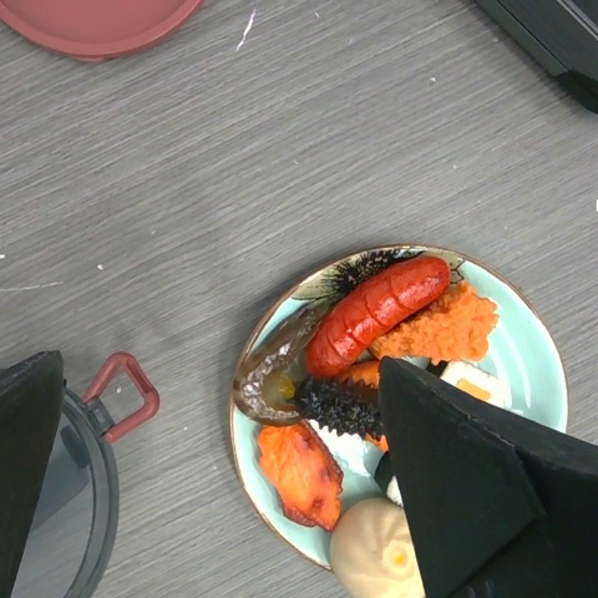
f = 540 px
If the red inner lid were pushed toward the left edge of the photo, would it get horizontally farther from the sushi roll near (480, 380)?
Yes

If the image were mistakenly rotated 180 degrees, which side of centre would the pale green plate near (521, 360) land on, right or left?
Left

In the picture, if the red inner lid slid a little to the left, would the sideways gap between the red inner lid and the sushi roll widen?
Yes

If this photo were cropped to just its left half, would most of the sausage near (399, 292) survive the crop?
No

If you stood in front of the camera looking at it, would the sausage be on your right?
No

